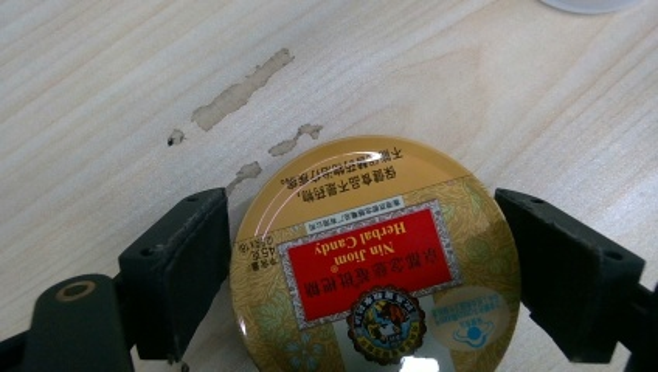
Prompt: What's the depth of the round gold candy tin near [373, 262] in this frame?
Response: The depth is 8.1 cm.

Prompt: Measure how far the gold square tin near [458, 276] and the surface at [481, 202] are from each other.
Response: I don't see the gold square tin anywhere in the frame.

Prompt: How far does the camera sit from the surface at [382, 101]?
Response: Around 10.9 cm.

Prompt: Distance of the surface at [233, 70] from the lens?
Response: Around 11.2 cm.

